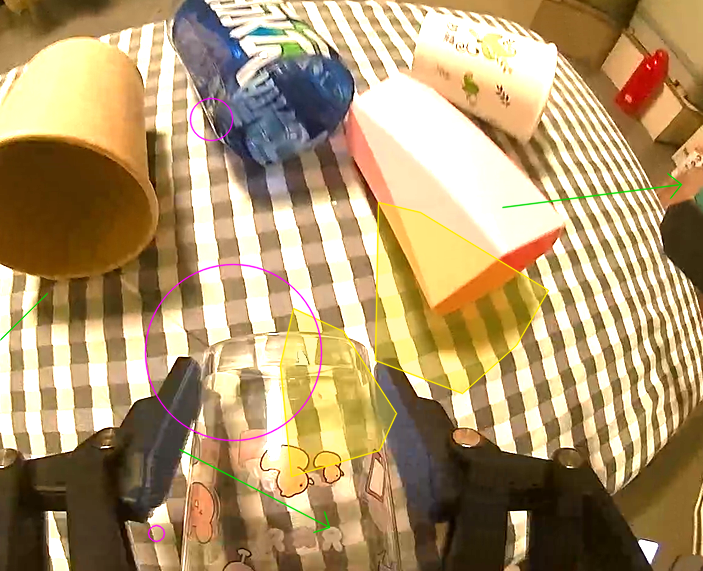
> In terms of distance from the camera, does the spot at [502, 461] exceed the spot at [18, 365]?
no
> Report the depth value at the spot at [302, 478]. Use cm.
approx. 8 cm
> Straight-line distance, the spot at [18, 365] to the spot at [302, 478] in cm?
approx. 15 cm
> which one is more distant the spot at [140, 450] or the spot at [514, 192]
the spot at [514, 192]
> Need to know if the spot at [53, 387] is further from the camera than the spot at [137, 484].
yes
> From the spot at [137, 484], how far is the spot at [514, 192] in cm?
approx. 14 cm
